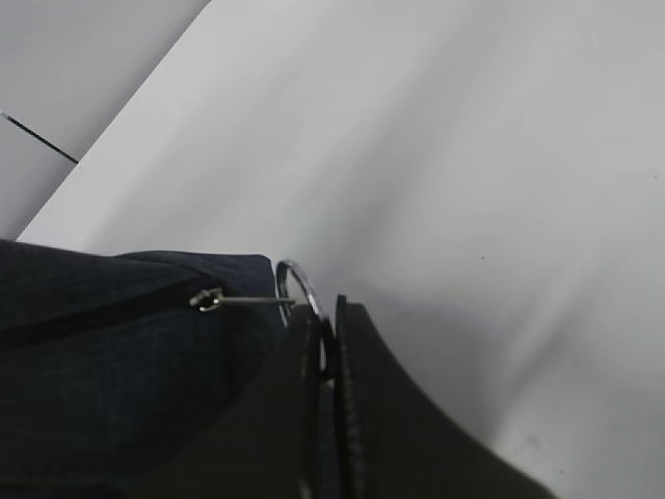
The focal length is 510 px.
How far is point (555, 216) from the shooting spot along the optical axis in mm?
213

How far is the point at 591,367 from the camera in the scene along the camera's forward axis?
0.18 metres

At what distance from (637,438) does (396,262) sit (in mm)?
124

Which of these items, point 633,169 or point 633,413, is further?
point 633,169

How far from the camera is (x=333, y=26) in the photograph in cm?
42.6

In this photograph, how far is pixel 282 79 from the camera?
0.43 meters

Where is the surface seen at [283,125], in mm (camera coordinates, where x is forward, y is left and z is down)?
(391, 40, -80)

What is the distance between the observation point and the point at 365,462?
6.2 cm

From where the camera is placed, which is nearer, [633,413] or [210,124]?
[633,413]

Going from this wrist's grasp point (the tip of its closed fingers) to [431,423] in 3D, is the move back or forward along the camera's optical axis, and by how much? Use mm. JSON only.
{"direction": "back", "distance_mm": 50}

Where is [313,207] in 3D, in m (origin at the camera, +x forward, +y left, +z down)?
(0.317, 0.013, -0.014)

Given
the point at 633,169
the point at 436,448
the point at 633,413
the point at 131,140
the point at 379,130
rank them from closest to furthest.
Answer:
1. the point at 436,448
2. the point at 633,413
3. the point at 633,169
4. the point at 379,130
5. the point at 131,140

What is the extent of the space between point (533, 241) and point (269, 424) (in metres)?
0.17

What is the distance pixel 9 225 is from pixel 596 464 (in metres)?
0.86

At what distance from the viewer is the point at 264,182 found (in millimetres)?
366

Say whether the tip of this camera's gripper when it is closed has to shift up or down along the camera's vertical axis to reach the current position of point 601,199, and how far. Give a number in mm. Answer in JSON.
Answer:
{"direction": "up", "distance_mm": 38}

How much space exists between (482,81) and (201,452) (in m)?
0.26

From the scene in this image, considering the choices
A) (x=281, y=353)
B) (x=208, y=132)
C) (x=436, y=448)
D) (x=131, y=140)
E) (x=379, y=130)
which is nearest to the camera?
(x=436, y=448)

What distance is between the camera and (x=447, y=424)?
71 millimetres

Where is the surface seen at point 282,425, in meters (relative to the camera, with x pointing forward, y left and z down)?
(0.071, 0.007, 0.027)

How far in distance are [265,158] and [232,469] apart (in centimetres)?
33.4

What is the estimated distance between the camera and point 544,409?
0.18 meters

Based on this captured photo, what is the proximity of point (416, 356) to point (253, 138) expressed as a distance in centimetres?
24.8

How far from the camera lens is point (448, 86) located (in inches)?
11.67

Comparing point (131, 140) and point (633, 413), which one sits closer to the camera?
point (633, 413)

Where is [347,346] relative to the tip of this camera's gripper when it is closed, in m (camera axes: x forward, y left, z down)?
(-0.027, -0.004, -0.004)

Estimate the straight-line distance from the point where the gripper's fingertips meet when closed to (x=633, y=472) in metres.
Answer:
0.11
